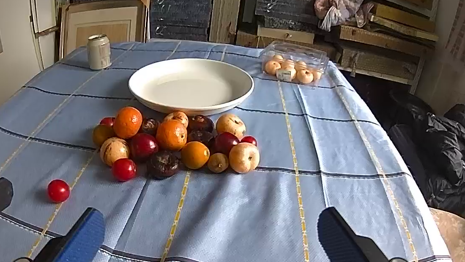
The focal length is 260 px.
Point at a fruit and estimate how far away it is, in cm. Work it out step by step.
Pixel: (243, 158)
Edges: (228, 158), (259, 158)
Size in pixels = 259 − 228 = 31 px
Real size ≈ 4.4 cm
Depth = focal length × real size / size in pixels = 260 × 4.4 / 31 = 36.9 cm
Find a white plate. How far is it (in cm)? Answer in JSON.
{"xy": [189, 85], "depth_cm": 56.9}
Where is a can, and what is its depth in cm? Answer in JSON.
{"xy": [98, 43], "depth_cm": 60.9}
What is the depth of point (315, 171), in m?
0.371
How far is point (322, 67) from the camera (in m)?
0.574
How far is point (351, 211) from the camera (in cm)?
30.7
